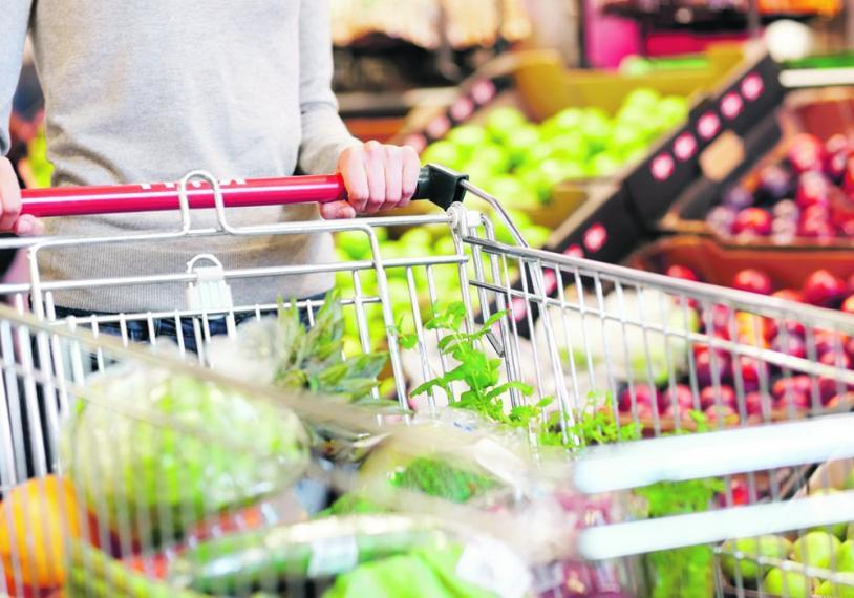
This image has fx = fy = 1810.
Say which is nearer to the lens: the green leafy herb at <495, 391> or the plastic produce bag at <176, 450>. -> Looks like the plastic produce bag.
